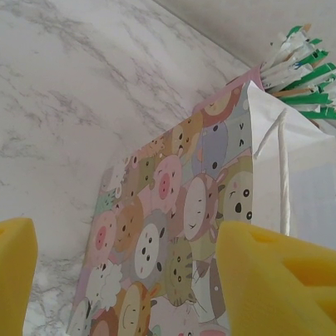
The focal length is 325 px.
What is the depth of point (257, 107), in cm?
25.7
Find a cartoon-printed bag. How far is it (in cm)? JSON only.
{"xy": [192, 212], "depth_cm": 26.5}
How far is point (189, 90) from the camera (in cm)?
64.4
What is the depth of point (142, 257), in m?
0.307
